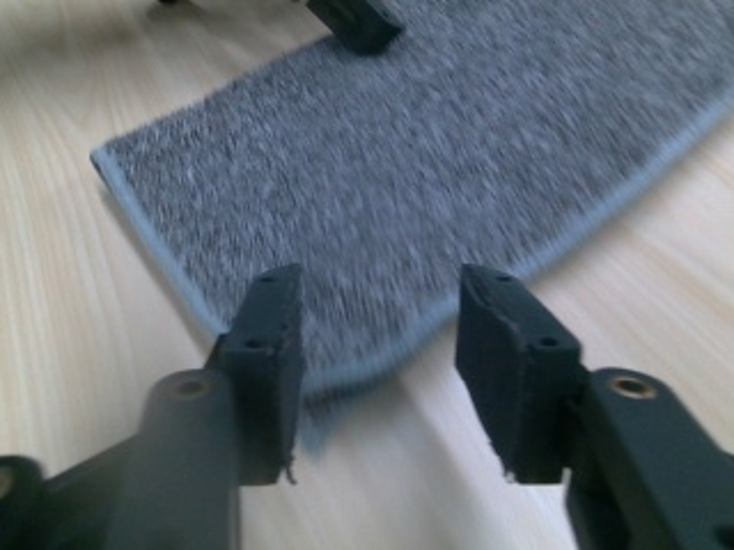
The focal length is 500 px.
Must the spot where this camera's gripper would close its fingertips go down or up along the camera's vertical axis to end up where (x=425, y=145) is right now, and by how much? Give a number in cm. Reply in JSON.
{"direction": "up", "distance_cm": 5.6}

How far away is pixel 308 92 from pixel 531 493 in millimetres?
175

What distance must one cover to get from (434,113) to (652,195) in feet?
0.279

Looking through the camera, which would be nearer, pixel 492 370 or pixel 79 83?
pixel 492 370

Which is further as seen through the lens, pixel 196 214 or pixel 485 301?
pixel 196 214

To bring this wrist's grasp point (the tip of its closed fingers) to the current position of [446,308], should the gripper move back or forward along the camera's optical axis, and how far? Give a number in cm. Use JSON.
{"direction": "forward", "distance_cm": 4.3}

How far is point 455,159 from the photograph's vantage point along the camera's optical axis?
0.188 m

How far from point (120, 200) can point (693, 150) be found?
0.217m

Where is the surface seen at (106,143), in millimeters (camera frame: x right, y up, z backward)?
(-110, 56, -203)

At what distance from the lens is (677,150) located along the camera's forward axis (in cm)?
18.8

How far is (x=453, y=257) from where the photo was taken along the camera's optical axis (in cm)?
16.5

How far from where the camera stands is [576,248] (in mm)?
168

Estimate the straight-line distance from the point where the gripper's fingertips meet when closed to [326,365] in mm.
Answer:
42

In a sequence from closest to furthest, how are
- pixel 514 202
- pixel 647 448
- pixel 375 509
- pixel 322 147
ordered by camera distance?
1. pixel 647 448
2. pixel 375 509
3. pixel 514 202
4. pixel 322 147

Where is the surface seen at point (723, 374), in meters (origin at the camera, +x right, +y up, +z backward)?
(0.098, -0.028, -0.143)

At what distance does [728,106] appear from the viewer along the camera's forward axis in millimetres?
202

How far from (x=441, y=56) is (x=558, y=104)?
56 mm

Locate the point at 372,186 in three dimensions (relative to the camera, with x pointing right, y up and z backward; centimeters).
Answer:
(0.2, 3.2, -18.3)

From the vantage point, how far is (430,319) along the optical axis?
0.506ft

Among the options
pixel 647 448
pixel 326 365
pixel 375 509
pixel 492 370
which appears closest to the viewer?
pixel 647 448

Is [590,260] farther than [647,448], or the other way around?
[590,260]

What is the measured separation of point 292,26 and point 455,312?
0.184m

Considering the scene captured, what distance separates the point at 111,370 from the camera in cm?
15.1

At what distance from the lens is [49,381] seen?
15.0 centimetres

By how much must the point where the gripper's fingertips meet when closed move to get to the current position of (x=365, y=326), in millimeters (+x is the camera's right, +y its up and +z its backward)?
(-3, -9, -41)

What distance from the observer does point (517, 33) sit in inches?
8.96

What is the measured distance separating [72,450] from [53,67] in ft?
0.685
